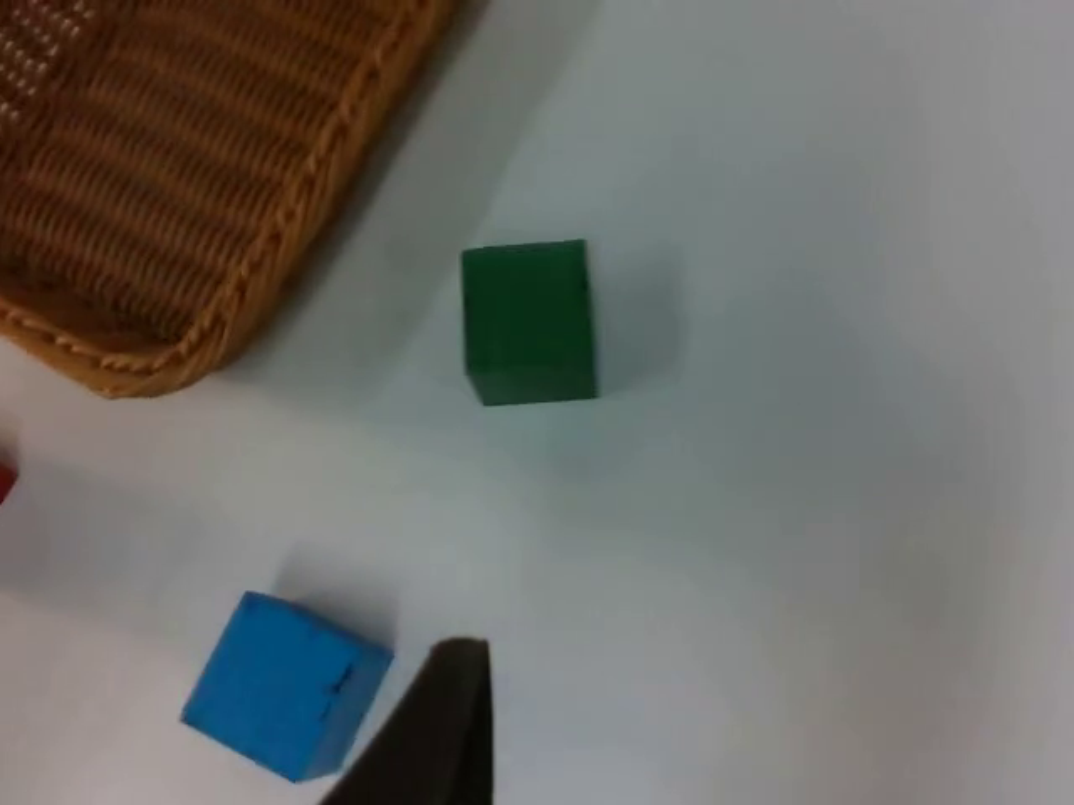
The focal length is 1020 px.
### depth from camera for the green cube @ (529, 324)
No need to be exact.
383 mm

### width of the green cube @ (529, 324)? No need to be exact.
49 mm

